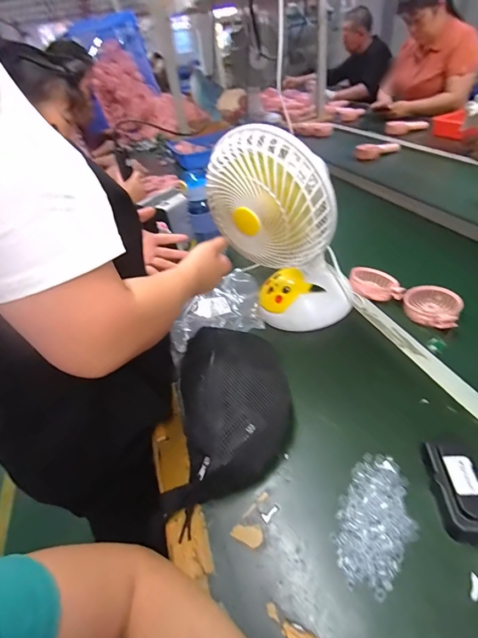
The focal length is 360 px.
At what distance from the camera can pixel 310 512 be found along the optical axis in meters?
0.404

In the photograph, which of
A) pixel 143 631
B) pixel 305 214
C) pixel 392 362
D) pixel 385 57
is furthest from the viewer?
pixel 385 57

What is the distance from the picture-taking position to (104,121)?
7.941ft

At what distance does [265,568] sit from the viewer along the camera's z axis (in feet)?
1.189

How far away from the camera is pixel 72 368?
0.325 meters

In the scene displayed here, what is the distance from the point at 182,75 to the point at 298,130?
0.756m

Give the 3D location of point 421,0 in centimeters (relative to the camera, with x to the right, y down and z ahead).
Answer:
(80.4, -140.4, 159.0)

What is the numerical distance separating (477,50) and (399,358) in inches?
70.00

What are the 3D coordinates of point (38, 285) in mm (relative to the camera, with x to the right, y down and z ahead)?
(-154, -26, 277)

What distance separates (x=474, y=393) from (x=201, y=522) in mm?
401

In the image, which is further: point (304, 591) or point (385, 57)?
point (385, 57)

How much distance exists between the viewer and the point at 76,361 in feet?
1.057

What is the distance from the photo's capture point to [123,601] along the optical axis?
0.962ft

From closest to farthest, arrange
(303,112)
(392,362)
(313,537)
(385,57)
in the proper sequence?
(313,537), (392,362), (303,112), (385,57)

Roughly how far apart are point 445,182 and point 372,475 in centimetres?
118.1

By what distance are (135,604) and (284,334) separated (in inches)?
17.77

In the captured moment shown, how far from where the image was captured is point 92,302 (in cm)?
30.6

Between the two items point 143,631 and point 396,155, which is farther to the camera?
point 396,155

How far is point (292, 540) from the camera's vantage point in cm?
38.4

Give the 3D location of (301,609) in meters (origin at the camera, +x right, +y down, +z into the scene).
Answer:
(0.058, 0.269, 0.335)

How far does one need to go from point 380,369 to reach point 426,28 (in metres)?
1.842

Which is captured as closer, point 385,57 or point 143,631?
point 143,631

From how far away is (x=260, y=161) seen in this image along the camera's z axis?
0.462 metres
